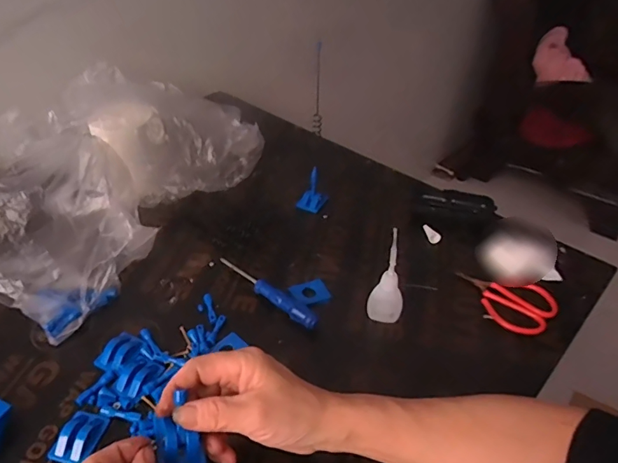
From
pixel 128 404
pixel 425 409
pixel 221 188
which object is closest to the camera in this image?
pixel 425 409

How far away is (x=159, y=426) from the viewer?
0.325 meters

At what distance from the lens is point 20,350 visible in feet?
1.504

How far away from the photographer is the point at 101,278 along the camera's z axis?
49.2 centimetres

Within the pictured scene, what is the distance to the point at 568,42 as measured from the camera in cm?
179.0

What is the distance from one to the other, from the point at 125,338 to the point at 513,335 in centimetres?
40.9

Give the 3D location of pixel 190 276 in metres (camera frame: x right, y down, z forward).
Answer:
(-0.145, 0.055, 0.552)

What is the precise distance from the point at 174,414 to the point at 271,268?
10.23 inches

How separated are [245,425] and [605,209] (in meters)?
1.831

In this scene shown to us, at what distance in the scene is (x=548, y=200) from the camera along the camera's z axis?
1.888m

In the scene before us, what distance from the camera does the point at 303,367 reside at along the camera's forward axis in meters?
0.465

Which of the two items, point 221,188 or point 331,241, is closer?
point 331,241

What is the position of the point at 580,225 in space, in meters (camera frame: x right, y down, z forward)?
(1.083, -0.024, 1.874)

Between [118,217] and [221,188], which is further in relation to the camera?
[221,188]

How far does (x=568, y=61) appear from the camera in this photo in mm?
1808

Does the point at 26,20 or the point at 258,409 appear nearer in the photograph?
the point at 258,409

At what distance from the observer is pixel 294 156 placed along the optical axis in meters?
0.771

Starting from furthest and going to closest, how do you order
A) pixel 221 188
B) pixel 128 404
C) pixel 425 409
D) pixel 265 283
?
pixel 221 188, pixel 265 283, pixel 128 404, pixel 425 409

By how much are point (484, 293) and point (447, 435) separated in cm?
22.9

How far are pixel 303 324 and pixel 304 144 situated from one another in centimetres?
39.9

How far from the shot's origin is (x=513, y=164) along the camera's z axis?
1.864 meters

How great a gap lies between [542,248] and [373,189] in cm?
23.7

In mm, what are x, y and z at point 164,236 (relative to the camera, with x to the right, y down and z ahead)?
(-199, 7, 621)
